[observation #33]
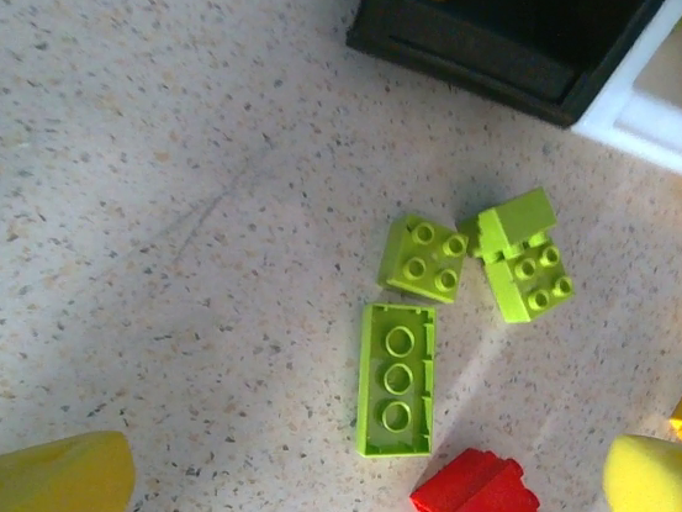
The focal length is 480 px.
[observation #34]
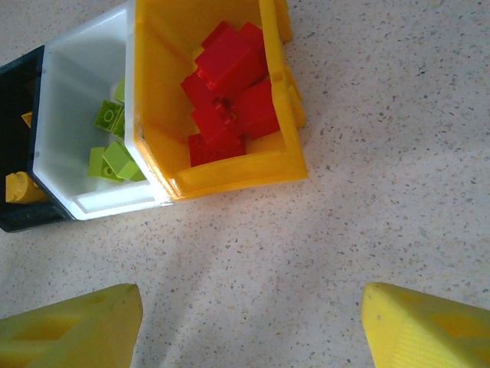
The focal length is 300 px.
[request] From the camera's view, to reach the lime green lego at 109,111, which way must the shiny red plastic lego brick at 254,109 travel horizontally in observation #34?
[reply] Left.
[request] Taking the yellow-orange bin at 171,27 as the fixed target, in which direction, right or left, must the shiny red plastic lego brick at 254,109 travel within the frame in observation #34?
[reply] Left.
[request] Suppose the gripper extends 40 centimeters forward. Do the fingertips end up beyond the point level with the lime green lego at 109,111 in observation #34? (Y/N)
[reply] Y.
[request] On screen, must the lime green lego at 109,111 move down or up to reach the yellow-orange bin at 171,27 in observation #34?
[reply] Up.
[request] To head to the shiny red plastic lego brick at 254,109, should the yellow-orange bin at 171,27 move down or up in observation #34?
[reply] Down.
